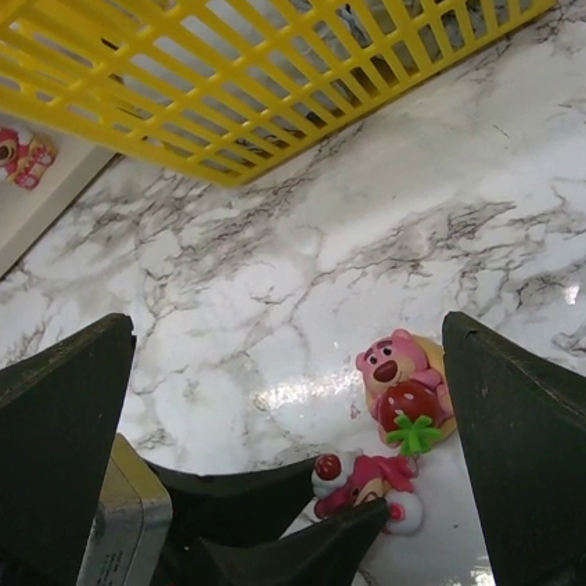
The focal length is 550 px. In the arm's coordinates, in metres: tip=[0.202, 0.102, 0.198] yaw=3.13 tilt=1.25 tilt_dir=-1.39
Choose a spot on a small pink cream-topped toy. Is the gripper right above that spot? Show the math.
Small pink cream-topped toy: pixel (403, 370)
Spot straight below the gripper: (466, 382)
Error right in the image ≈ -0.023 m
Error up in the image ≈ 0.005 m
Image right, in the arm's axes = (cos(yaw), sin(yaw)) = (cos(3.13), sin(3.13)) = (-1.000, 0.012)
Image up, in the arm's axes = (-sin(yaw), cos(yaw)) = (-0.012, -1.000)
Move = error right × image right + error up × image up = -0.023 × (-1.000, 0.012) + 0.005 × (-0.012, -1.000) = (0.023, -0.005) m
Goal = tip + move = (0.202, 0.102) + (0.023, -0.005) = (0.225, 0.097) m
Length of the move = √(0.023² + (-0.005)²) = 0.024 m
Lined up (within 0.02 m)? 0.024 ≥ 0.02, so no
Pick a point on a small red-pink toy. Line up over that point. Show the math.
Small red-pink toy: pixel (348, 478)
Spot straight below the gripper: (466, 382)
Error right in the image ≈ -0.051 m
Error up in the image ≈ -0.049 m
Image right, in the arm's axes = (cos(yaw), sin(yaw)) = (cos(3.13), sin(3.13)) = (-1.000, 0.012)
Image up, in the arm's axes = (-sin(yaw), cos(yaw)) = (-0.012, -1.000)
Move = error right × image right + error up × image up = -0.051 × (-1.000, 0.012) + (-0.049) × (-0.012, -1.000) = (0.052, 0.048) m
Goal = tip + move = (0.202, 0.102) + (0.052, 0.048) = (0.254, 0.150) m
Length of the move = √(0.052² + 0.048²) = 0.071 m
Already lined up (within 0.02 m)? 0.071 ≥ 0.02, so no
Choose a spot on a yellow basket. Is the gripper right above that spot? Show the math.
Yellow basket: pixel (56, 24)
Spot straight below the gripper: (466, 382)
Error right in the image ≈ -0.101 m
Error up in the image ≈ 0.135 m
Image right, in the arm's axes = (cos(yaw), sin(yaw)) = (cos(3.13), sin(3.13)) = (-1.000, 0.012)
Image up, in the arm's axes = (-sin(yaw), cos(yaw)) = (-0.012, -1.000)
Move = error right × image right + error up × image up = -0.101 × (-1.000, 0.012) + 0.135 × (-0.012, -1.000) = (0.099, -0.136) m
Goal = tip + move = (0.202, 0.102) + (0.099, -0.136) = (0.301, -0.034) m
Length of the move = √(0.099² + (-0.136)²) = 0.168 m
Lined up (within 0.02 m)? 0.168 ≥ 0.02, so no
